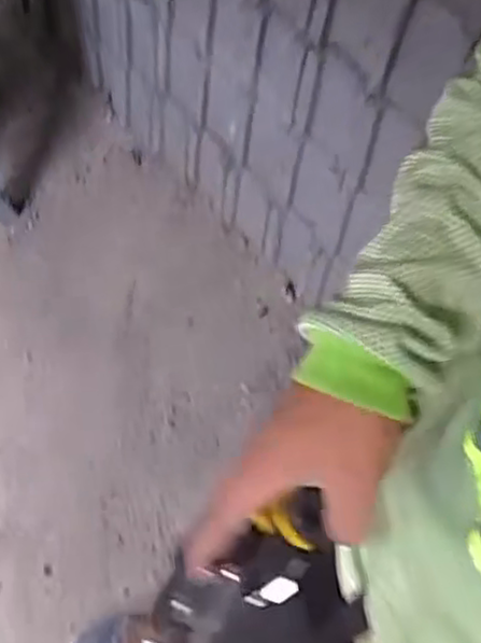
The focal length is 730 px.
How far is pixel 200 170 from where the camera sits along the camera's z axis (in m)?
1.693

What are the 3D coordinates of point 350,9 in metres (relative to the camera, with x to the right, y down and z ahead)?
(0.167, -0.499, 1.182)

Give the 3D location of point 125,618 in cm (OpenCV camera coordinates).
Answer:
(-19.7, 49.2, 121.4)

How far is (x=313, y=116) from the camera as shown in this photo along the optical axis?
1.336 meters

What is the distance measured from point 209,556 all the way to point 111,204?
138.8cm

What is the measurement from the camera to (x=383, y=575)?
18.27 inches

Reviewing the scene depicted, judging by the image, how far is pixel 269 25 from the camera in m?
1.264

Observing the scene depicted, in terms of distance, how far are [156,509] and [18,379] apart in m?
0.393

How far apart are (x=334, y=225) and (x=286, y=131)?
0.205 meters

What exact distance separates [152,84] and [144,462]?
83.1 centimetres

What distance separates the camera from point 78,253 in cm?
163.5

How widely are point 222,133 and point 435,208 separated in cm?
122.3

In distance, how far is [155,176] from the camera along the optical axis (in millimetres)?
1766

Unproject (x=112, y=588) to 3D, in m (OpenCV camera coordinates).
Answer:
(-0.232, 0.471, 1.286)

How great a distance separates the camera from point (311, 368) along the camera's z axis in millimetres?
411

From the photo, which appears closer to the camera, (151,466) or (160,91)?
(151,466)

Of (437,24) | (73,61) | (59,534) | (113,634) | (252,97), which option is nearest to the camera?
(437,24)

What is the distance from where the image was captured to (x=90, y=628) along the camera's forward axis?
1.195m

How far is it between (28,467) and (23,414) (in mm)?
113

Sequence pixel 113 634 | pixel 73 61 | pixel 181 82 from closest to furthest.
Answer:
pixel 113 634
pixel 181 82
pixel 73 61

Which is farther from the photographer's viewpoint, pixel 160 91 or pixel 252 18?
pixel 160 91

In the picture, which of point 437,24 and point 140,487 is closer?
point 437,24

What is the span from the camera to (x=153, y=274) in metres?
1.637
